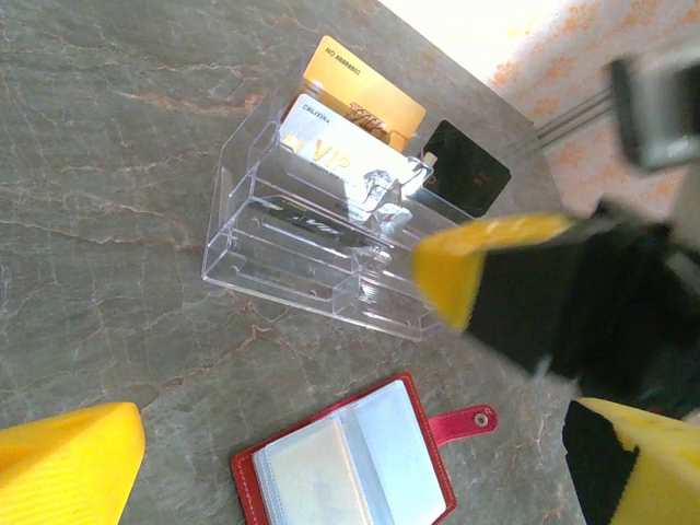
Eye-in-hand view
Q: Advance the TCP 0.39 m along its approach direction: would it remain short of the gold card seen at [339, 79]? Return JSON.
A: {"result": false}
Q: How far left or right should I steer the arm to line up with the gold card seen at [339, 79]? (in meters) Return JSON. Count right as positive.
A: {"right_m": -0.007}
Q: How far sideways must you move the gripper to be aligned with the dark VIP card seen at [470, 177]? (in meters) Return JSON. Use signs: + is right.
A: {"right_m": 0.089}
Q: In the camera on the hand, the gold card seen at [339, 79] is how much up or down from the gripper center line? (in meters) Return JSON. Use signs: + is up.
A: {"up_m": 0.060}
